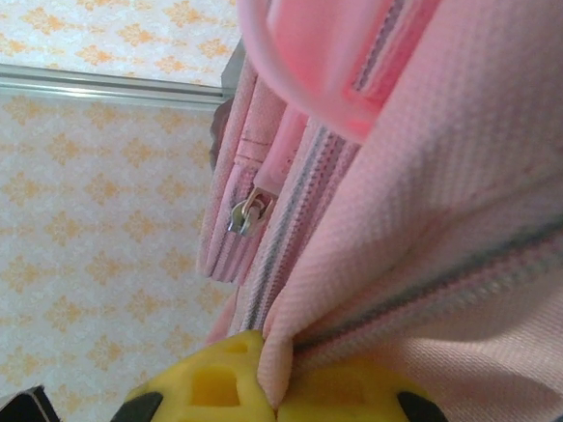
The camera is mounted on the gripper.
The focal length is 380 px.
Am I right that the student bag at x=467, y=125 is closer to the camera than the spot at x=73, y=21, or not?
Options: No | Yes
Yes
